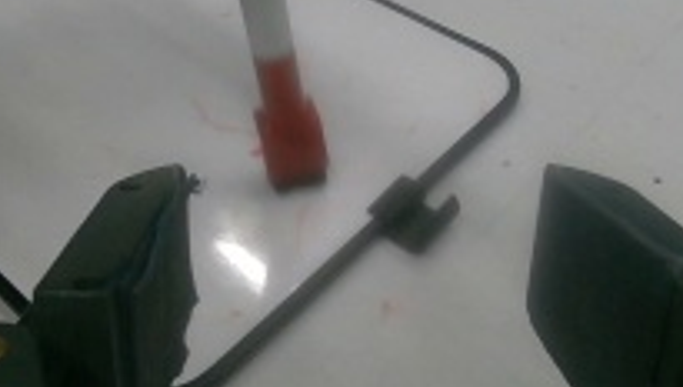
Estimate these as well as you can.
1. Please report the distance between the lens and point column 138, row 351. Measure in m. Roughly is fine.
about 0.08 m
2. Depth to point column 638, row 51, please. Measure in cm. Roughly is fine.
about 25 cm
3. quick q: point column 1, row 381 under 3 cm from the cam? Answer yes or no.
no
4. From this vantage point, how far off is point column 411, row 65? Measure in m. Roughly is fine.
about 0.24 m
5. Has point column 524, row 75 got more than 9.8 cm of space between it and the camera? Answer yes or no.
yes
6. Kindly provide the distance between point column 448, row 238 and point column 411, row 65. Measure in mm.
about 70 mm
